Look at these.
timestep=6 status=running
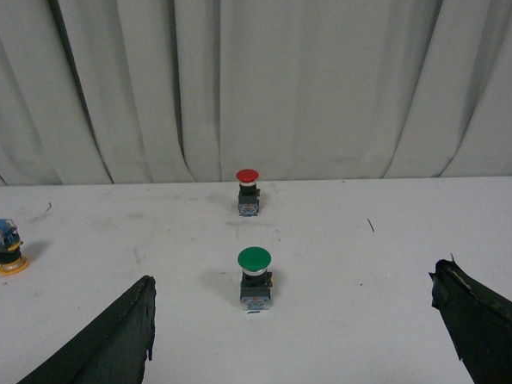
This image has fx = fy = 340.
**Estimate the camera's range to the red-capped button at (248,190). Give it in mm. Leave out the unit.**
582

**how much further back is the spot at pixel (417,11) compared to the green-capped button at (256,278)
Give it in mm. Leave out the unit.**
142

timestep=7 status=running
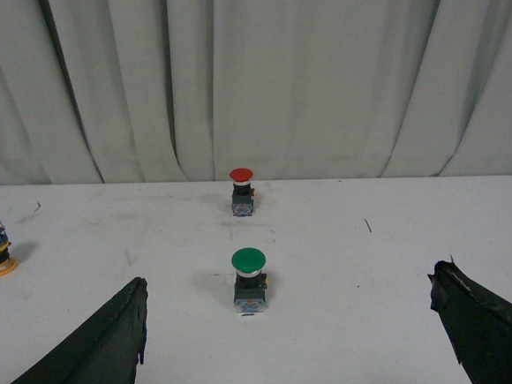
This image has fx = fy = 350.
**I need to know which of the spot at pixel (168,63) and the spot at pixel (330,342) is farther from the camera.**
spot at pixel (168,63)

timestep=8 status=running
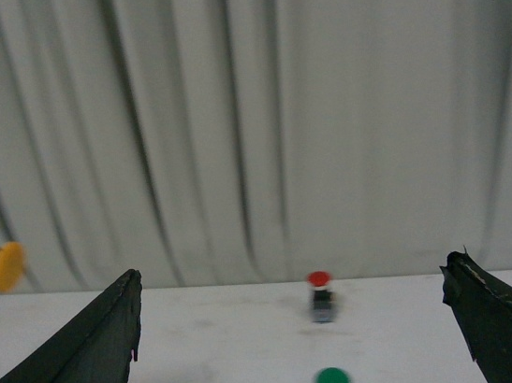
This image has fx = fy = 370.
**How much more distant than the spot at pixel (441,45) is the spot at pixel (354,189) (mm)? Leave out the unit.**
100

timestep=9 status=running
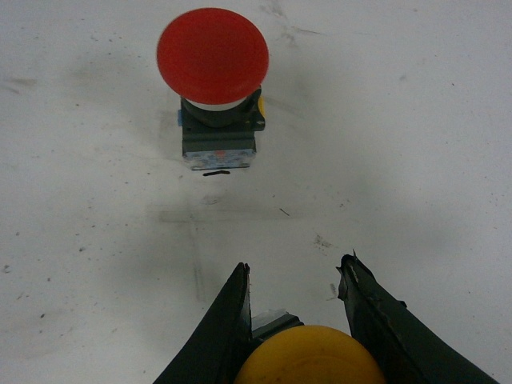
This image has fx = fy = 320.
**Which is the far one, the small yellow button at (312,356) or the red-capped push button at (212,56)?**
red-capped push button

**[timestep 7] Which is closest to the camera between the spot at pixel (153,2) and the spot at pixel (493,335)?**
spot at pixel (493,335)

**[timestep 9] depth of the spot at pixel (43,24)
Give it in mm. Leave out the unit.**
194

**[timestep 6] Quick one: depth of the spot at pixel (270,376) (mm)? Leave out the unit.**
345

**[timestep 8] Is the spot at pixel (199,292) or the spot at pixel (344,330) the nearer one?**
spot at pixel (344,330)

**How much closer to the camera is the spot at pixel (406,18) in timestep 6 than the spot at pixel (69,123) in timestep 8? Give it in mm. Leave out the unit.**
118

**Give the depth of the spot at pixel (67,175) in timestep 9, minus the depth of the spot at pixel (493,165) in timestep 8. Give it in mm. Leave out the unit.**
-418

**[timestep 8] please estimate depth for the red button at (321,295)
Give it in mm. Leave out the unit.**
585

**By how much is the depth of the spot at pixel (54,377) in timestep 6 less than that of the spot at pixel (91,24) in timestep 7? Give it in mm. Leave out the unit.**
480

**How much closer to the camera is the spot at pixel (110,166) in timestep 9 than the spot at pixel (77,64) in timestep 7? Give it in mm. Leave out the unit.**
394

